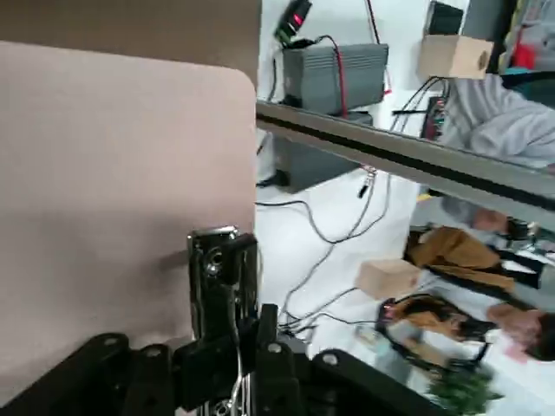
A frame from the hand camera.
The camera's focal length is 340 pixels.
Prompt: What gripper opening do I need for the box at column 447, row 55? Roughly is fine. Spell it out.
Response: Ten centimetres.

